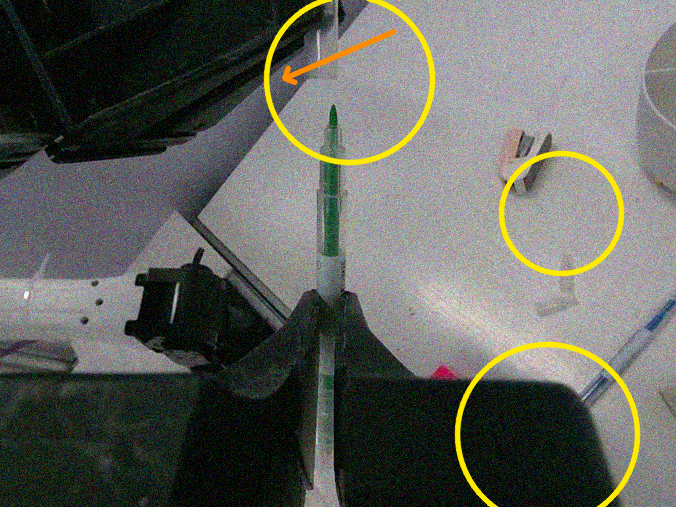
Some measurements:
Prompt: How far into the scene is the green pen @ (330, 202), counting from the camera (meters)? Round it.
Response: roughly 0.14 meters

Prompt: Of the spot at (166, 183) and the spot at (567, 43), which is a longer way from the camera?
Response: the spot at (166, 183)

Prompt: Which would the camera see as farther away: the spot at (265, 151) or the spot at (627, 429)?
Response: the spot at (265, 151)

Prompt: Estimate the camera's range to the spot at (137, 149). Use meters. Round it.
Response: roughly 0.15 meters

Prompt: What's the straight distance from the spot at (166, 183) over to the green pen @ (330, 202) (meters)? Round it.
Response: roughly 0.59 meters

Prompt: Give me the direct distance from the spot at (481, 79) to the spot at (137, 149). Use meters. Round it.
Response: roughly 0.45 meters

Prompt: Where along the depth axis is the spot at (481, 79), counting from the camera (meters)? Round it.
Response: roughly 0.49 meters

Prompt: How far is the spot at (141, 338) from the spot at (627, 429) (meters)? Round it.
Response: roughly 0.39 meters

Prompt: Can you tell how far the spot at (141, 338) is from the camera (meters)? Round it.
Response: roughly 0.36 meters

